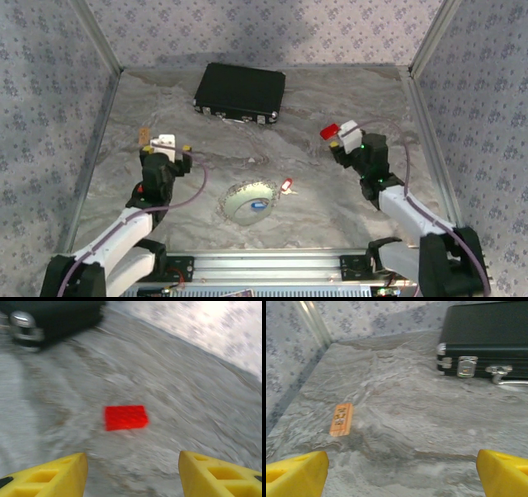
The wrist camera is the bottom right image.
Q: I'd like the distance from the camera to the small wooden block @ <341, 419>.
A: ~274 mm
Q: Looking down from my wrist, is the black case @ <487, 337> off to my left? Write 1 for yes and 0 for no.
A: 0
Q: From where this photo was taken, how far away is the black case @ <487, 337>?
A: ~265 mm
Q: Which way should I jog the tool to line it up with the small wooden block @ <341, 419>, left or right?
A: Left
